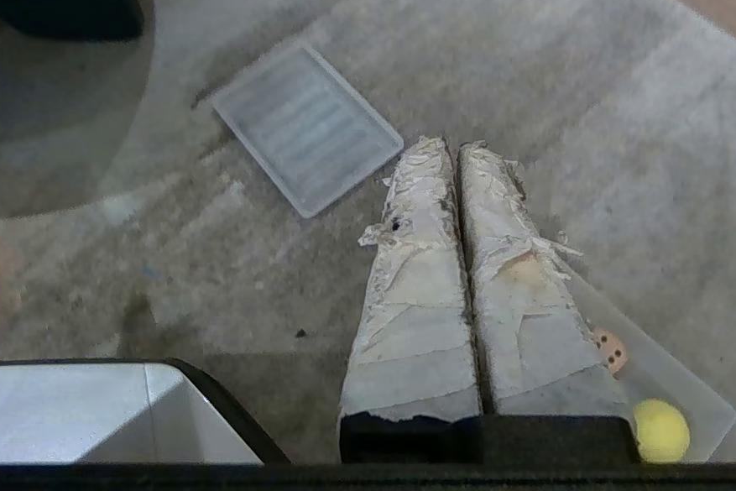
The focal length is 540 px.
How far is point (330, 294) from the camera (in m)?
0.71
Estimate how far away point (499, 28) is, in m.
0.88
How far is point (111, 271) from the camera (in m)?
0.74
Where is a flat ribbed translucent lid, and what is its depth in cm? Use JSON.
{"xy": [309, 126], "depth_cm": 81.8}
